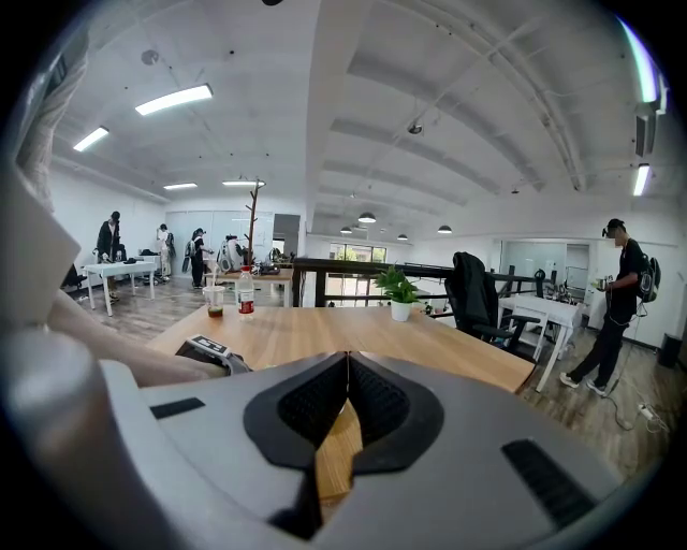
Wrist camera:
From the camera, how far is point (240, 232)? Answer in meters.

around 4.48 m

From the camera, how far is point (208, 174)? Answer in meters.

around 3.87 m

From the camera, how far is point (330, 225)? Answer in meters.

around 6.23 m

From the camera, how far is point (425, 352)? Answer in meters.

around 0.48 m

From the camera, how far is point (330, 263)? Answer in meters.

around 0.98 m

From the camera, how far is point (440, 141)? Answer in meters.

around 2.52 m

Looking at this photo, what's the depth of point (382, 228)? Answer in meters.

around 6.56 m

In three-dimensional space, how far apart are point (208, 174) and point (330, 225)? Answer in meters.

around 4.74 m

